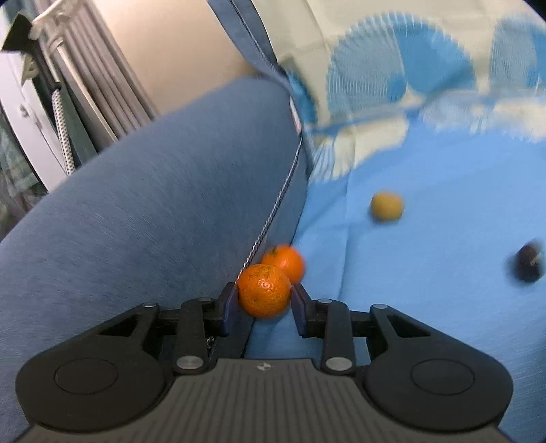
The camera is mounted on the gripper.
Q1. Depth reading at the mandarin at (264, 295) (centimeters)? No need to be exact. Spell it out.
A1. fourteen centimetres

Q2. Looking at this photo, would you say the yellow-green fruit at (387, 206) is nearer to the camera than the point at (465, 253)?
A2. no

Q3. If you measured straight from the point at (328, 82) to the yellow-green fruit at (387, 206) with a ruler, what would you get (centimeters)? No need to be exact. Spell it out.
A3. twenty-six centimetres

Q4. Tell me how far into the scene the point at (264, 352) sits, measured from the camera. I need it in centimeters. No need to be exact. Spell it out.
A4. seventeen centimetres

Q5. From where this photo was taken, how far away is the point at (411, 203) (centimeters)? No need to be exact. Spell it out.
A5. twenty-two centimetres

Q6. Does the point at (423, 280) lie farther from the camera than the point at (314, 109)?
A6. no

Q7. Is the point at (328, 82) or is the point at (192, 119) the farther one from the camera?
A7. the point at (328, 82)

